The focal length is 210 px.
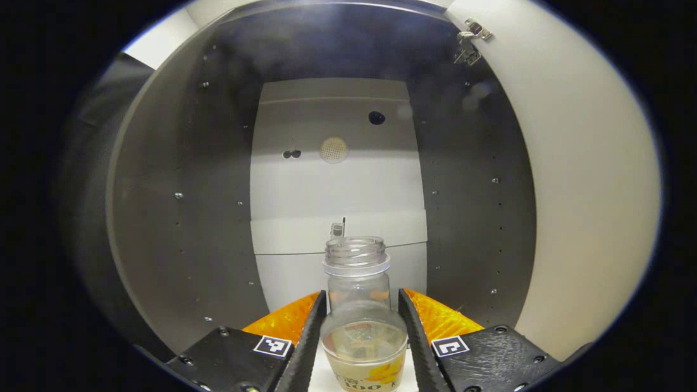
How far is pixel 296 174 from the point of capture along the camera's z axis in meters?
0.366

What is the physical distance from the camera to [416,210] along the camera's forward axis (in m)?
0.378

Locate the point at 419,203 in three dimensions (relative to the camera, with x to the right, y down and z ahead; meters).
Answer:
(0.140, 0.017, 0.380)

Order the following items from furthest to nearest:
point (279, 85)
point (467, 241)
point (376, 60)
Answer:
point (279, 85), point (376, 60), point (467, 241)

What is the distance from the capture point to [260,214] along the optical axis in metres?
0.349

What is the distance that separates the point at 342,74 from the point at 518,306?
1.798 feet

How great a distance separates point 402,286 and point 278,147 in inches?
15.56

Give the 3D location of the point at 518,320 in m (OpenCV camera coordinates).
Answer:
(0.176, 0.150, 0.115)

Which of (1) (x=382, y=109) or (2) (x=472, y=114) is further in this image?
(1) (x=382, y=109)

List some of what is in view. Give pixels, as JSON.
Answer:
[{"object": "grey cabinet", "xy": [186, 214]}]

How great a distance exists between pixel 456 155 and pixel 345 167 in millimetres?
201

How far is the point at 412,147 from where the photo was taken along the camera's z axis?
39.6cm

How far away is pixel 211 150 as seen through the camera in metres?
0.221

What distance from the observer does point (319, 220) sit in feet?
1.182

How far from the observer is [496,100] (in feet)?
0.495

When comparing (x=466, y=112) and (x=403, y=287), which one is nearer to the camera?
(x=466, y=112)

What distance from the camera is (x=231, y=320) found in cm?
19.9

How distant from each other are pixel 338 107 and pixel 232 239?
34.8cm
